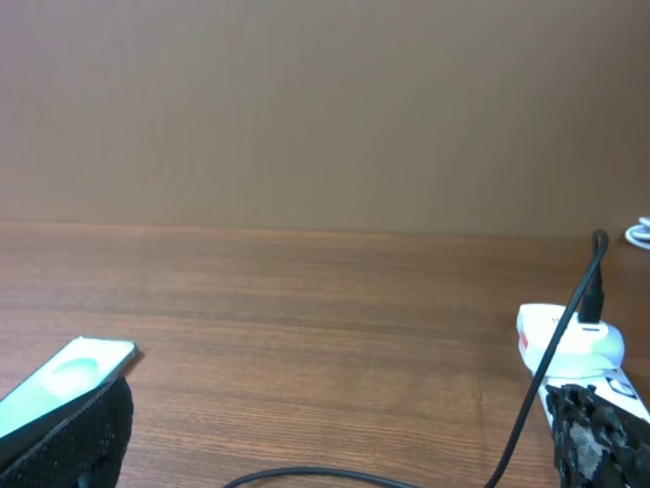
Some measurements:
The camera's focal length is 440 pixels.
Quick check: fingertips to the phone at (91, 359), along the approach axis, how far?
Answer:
Around 23.1cm to go.
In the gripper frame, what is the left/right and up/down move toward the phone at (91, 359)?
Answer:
To line the gripper up with the phone at (91, 359) in its own frame, it should move 22.2cm to the left and 18.0cm down.
